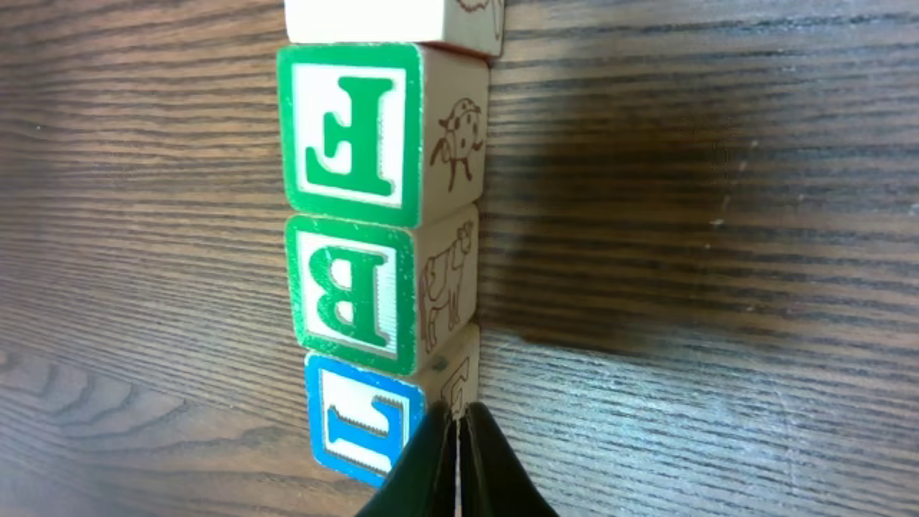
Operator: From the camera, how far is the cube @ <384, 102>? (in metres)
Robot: Around 0.076 metres.
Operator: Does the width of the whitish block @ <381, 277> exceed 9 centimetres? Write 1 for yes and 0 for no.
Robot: 0
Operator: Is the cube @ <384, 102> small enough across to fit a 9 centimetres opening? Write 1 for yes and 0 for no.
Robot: 1
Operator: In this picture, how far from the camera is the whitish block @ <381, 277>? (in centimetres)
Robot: Around 8.6 centimetres.
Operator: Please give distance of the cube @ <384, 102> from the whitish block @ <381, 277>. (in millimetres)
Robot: Around 31 millimetres.
